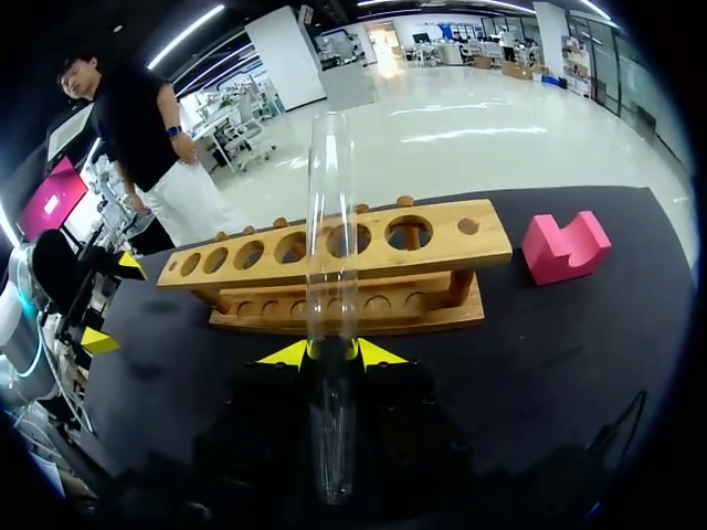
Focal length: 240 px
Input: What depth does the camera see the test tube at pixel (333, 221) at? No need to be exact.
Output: 10cm, roughly.
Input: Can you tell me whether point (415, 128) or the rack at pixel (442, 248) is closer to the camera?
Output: The rack at pixel (442, 248) is nearer the lens.
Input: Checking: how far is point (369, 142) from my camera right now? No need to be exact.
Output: Depth: 218cm.
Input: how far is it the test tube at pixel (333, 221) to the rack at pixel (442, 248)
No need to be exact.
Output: Just about 5cm.
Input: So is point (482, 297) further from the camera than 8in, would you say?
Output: no
